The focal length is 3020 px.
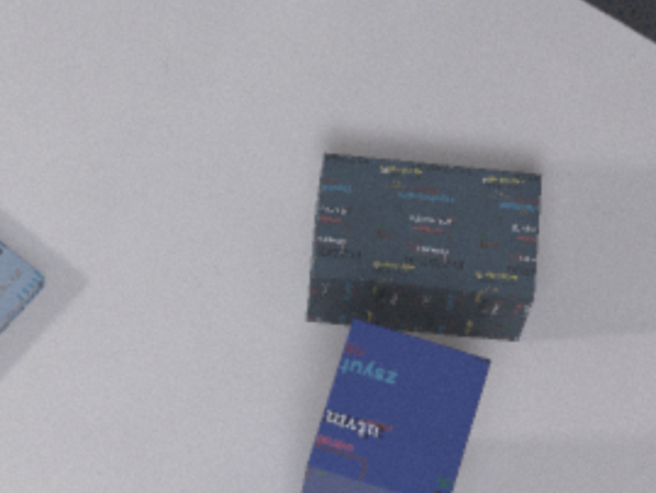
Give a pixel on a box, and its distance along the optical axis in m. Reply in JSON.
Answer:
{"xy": [384, 464], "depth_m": 1.396}

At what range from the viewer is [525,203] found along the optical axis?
1.59 meters

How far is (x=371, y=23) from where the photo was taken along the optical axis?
5.589ft

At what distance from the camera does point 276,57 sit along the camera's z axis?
1693mm

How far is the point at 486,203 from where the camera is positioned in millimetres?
1591

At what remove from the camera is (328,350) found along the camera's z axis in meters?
1.64

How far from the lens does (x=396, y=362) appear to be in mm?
1414
